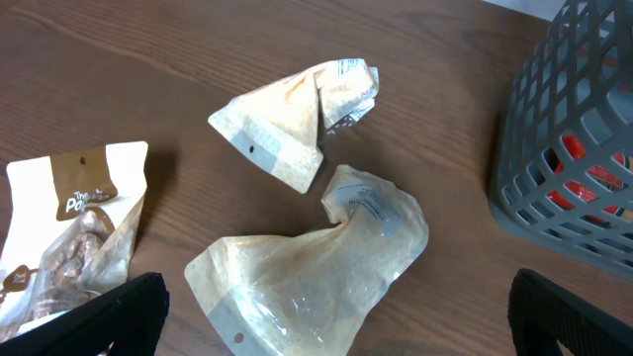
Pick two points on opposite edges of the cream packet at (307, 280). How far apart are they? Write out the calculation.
True size ≈ 21.2 cm
Edges: (220, 334), (421, 211)
Size in pixels = sqrt((421 - 220)^2 + (334 - 211)^2) = 236 px
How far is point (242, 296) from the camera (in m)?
0.27
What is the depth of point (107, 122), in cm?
36.4
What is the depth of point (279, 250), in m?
0.26
